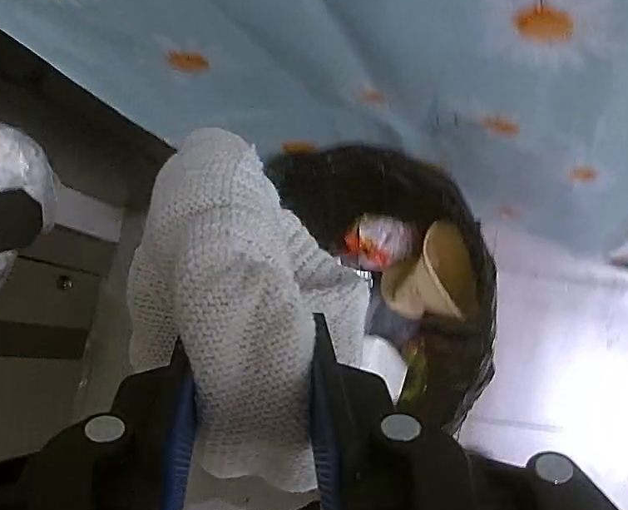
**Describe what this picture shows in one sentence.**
A gripper holds a white knitted item over a dark-lined bin with some rubbish in it, beside a light blue cloth with a flower pattern.

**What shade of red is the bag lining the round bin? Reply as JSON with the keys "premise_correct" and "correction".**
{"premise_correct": false, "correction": "The bag lining the bin is black, not red."}

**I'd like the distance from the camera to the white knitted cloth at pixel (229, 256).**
10.5 cm

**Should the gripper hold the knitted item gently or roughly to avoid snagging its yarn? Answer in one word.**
Gently

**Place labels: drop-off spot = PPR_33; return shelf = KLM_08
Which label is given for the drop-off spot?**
PPR_33

